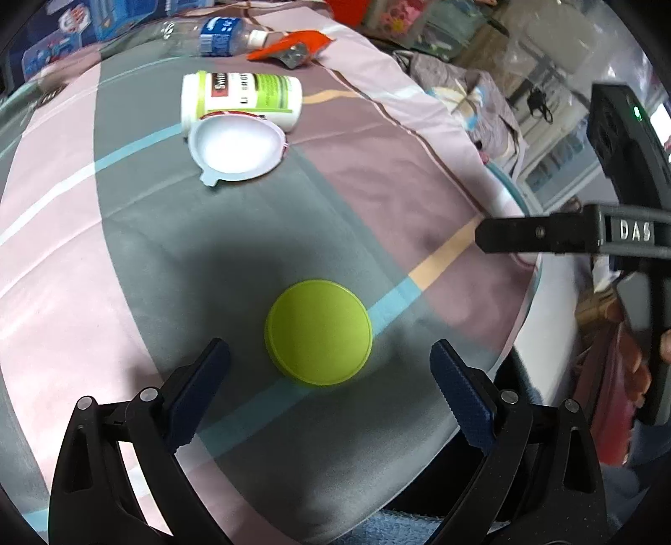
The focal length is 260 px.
(1) What's the distance to the green lid at pixel (x=319, y=331) from the camera position? In centimeters, please.
Solution: 12.4
(2) What's the distance to the bed at pixel (x=399, y=176) from the camera position? In centimeters, please.
Solution: 20.5
(3) Estimate how far from the lens the surface at (x=386, y=447) is. In centimeters, please.
Solution: 11.4
